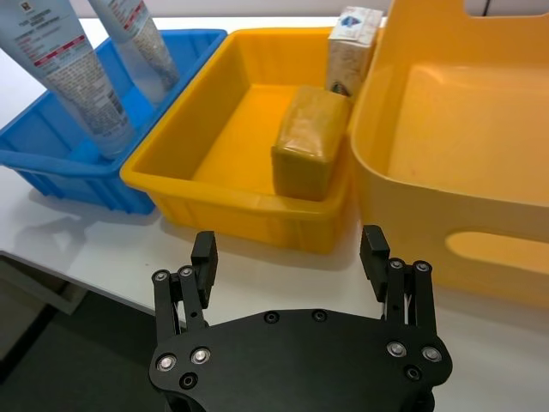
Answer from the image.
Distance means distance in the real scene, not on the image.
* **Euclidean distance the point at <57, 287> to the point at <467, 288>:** 44.5 inches
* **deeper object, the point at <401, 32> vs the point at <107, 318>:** The point at <107, 318>
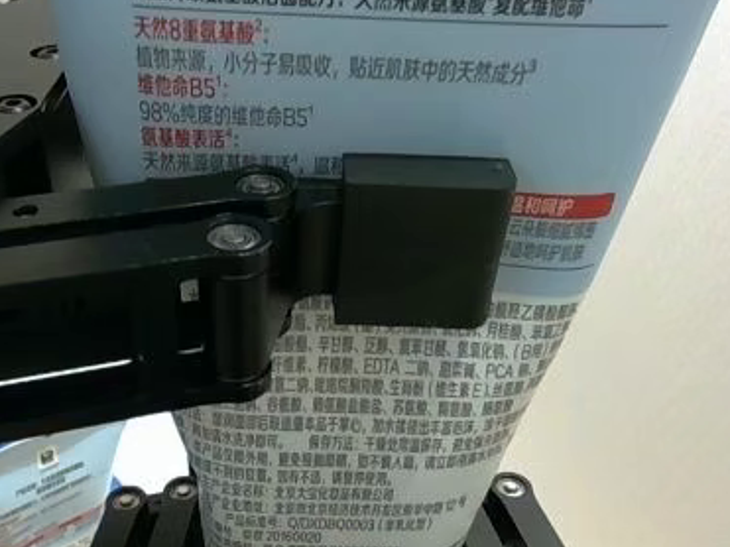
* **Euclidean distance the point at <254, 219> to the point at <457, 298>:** 1.1 inches
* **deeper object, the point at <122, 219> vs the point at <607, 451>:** The point at <607, 451>
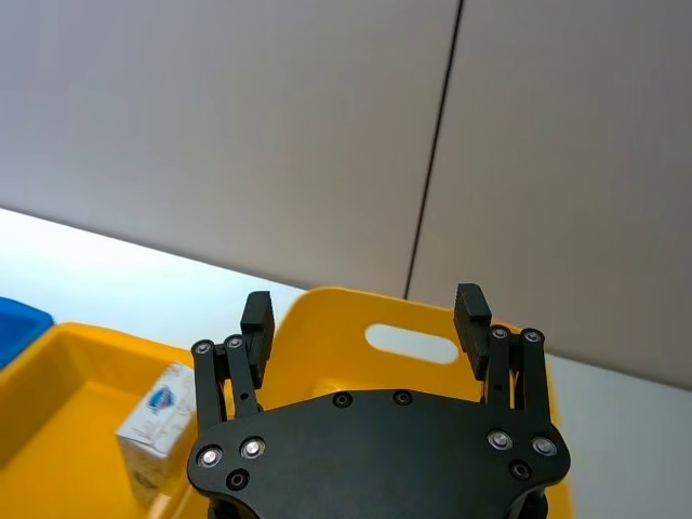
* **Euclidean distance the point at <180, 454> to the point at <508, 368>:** 8.8 inches
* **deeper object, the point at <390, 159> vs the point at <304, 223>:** The point at <304, 223>
